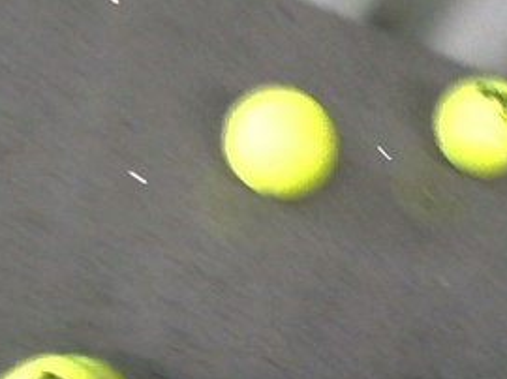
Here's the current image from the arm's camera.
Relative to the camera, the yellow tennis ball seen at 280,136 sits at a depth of 0.457 m.
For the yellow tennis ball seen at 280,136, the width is 0.077 m.
